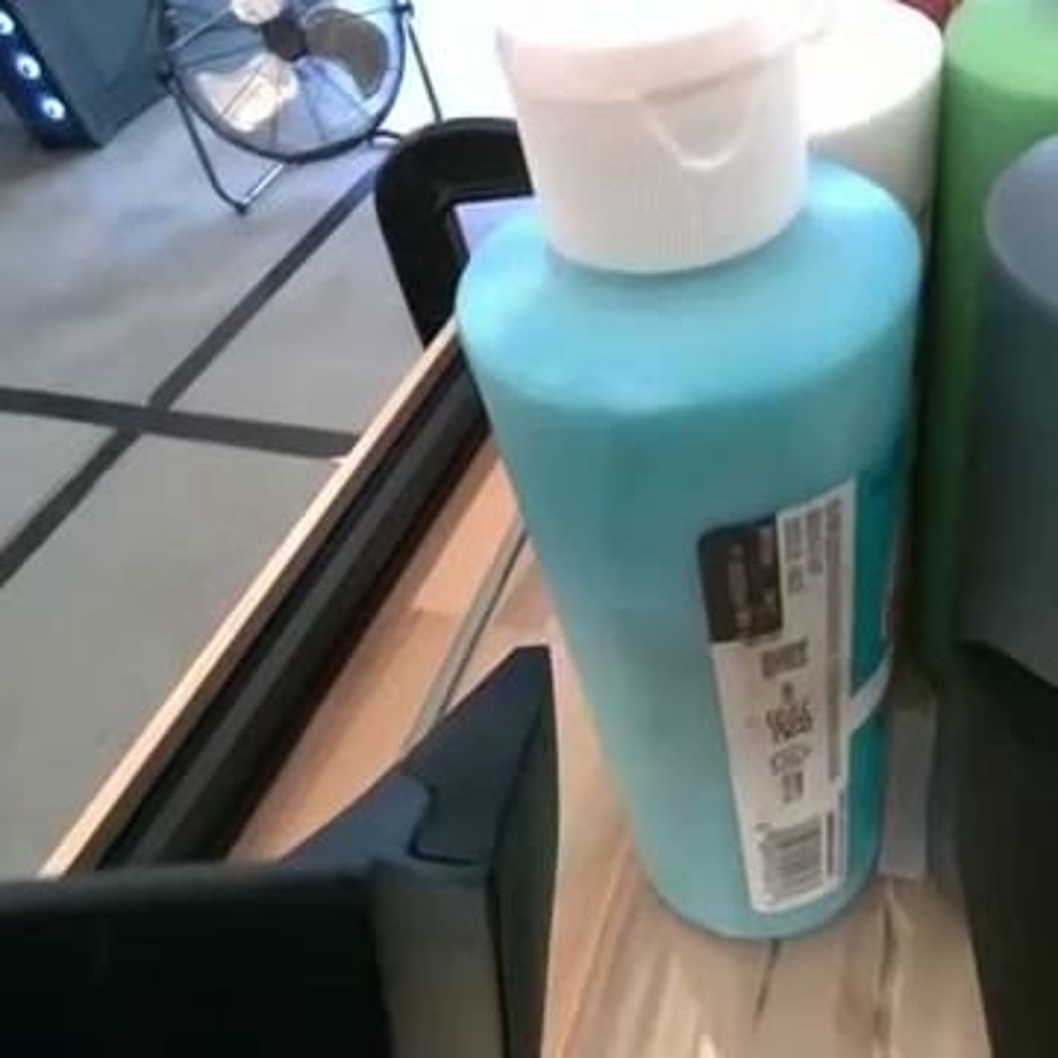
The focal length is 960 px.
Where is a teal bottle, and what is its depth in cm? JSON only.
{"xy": [689, 371], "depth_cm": 8.0}
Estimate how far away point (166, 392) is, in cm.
182.0
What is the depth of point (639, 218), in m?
0.079
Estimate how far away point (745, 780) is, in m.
0.125
